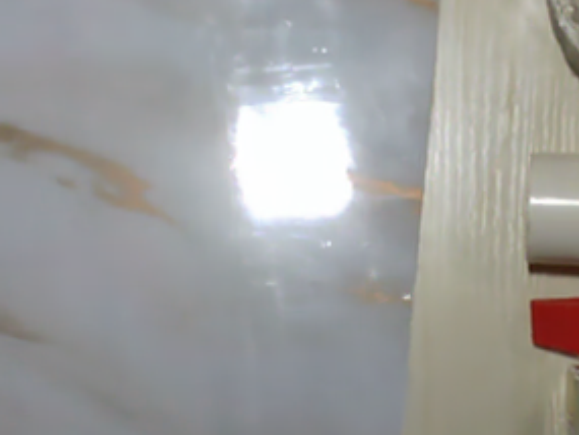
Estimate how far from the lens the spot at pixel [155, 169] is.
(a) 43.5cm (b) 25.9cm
(a) 43.5cm
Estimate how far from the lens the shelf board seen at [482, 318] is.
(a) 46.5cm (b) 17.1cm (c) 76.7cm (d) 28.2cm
(d) 28.2cm
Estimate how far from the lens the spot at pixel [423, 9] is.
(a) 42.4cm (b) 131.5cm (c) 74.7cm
(a) 42.4cm
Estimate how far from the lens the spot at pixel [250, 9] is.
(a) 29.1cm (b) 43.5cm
(b) 43.5cm
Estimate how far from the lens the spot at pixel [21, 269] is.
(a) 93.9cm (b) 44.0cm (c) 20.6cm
(b) 44.0cm
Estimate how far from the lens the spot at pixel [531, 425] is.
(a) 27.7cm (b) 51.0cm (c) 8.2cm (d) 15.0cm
(a) 27.7cm
